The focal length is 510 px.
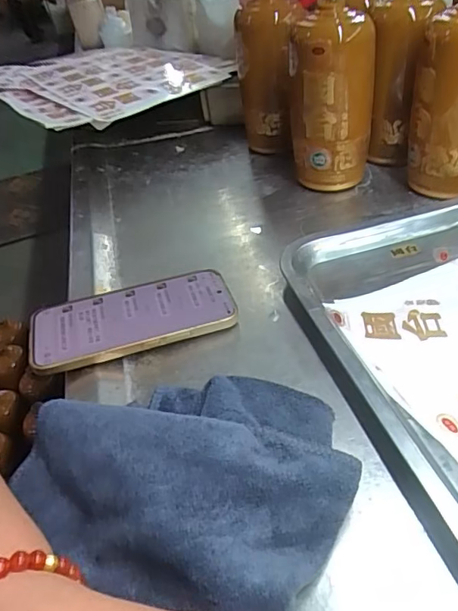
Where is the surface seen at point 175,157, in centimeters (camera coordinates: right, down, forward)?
(-7.1, -19.8, 68.9)

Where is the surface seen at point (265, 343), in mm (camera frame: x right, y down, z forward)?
(28, 30, 392)

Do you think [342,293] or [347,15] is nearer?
[342,293]

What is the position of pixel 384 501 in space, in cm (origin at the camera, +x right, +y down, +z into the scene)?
(8.8, 11.0, 28.3)

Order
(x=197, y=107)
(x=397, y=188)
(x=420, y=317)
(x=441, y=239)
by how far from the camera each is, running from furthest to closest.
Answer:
(x=197, y=107) → (x=397, y=188) → (x=441, y=239) → (x=420, y=317)

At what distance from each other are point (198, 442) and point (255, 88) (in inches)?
21.20

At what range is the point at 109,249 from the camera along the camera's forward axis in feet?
1.706

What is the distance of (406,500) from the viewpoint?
0.934 feet

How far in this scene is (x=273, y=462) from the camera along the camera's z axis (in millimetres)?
263

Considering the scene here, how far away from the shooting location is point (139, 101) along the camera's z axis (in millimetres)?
650

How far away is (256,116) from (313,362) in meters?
0.405

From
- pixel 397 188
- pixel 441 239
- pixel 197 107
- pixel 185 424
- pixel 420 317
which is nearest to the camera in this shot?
pixel 185 424

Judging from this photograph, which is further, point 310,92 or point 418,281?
point 310,92

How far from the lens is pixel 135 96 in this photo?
26.10 inches

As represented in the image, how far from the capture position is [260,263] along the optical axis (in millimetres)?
473

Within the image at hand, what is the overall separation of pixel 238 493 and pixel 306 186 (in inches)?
15.84

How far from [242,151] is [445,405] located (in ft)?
1.510

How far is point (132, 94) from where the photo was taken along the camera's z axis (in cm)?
66.1

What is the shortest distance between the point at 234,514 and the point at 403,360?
0.175 meters

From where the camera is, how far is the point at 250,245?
498 mm

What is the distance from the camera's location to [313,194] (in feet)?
1.834

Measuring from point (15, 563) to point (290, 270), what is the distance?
1.037 feet

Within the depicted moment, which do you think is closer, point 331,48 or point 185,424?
point 185,424
